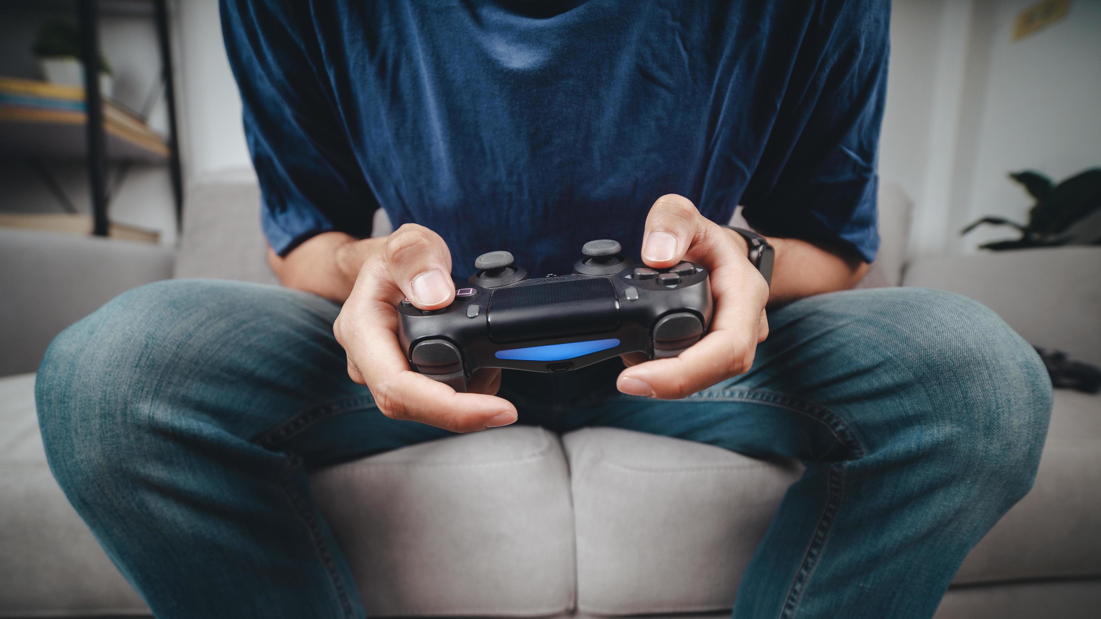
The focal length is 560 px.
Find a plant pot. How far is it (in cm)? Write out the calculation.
Location: (70, 73)
Opposite edges: (39, 63), (113, 86)
Span in pixels = sqrt((113 - 39)^2 + (86 - 63)^2) = 77 px
Actual span ≈ 14.1 cm
Depth = focal length * actual span / span in pixels = 560 * 14.1 / 77 = 102.5 cm
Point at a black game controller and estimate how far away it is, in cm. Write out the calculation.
Location: (558, 316)
Opposite edges: (397, 336), (710, 296)
Span in pixels = sqrt((710 - 397)^2 + (336 - 296)^2) = 316 px
Actual span ≈ 15.2 cm
Depth = focal length * actual span / span in pixels = 560 * 15.2 / 316 = 26.9 cm
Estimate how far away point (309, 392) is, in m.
0.401
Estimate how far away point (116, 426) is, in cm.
31.9
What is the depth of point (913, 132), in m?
1.172
